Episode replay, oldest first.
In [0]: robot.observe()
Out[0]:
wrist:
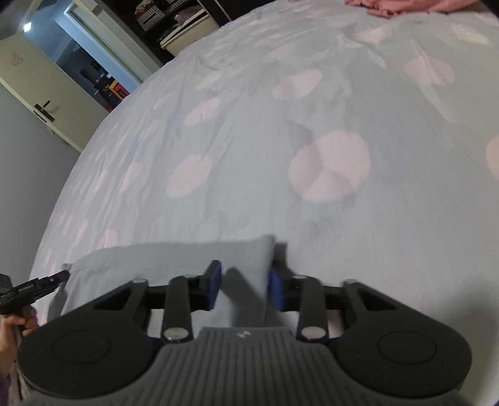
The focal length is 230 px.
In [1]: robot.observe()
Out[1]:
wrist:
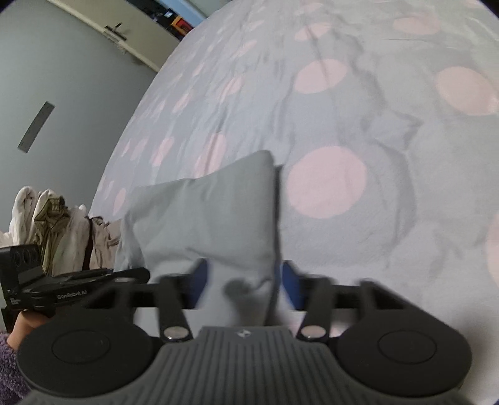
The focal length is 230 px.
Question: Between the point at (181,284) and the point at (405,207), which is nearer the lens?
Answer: The point at (181,284)

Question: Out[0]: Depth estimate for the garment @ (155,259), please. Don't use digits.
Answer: Twenty-three centimetres

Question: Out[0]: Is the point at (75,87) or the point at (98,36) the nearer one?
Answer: The point at (75,87)

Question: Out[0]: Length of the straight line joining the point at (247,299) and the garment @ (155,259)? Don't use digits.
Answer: Thirteen centimetres

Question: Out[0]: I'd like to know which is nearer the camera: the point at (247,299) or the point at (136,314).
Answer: The point at (136,314)

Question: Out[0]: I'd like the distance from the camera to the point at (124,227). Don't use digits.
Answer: Thirty centimetres

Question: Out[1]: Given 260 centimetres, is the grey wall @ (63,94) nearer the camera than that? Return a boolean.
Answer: True

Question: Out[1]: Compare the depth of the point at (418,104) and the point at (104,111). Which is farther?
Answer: The point at (104,111)

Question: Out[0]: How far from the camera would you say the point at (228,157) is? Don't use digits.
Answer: Twenty-five centimetres

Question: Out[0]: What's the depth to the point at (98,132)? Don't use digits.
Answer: One hundred seven centimetres

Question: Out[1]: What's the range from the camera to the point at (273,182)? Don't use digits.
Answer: Seventeen centimetres

